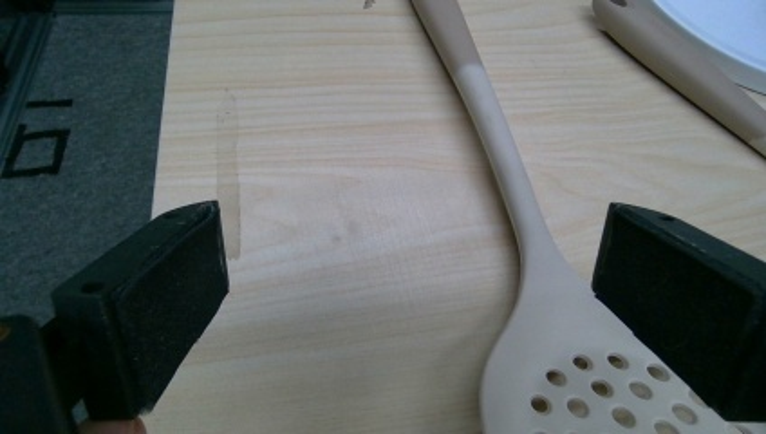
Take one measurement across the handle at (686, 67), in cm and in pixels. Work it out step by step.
Real span ≈ 2.1 cm
Endpoints: (673, 85), (699, 53)
Apparent span = √((699 - 673)² + (85 - 53)²) = 41 px
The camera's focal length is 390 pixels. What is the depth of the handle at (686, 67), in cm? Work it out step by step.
Depth = focal length × real span / apparent span = 390 × 2.1 / 41 = 20.0 cm
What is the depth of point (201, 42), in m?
0.212
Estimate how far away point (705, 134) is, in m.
0.210
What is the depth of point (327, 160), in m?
0.184
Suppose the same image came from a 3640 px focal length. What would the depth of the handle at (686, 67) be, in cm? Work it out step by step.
Depth = focal length × real span / apparent span = 3640 × 2.1 / 41 = 186.4 cm
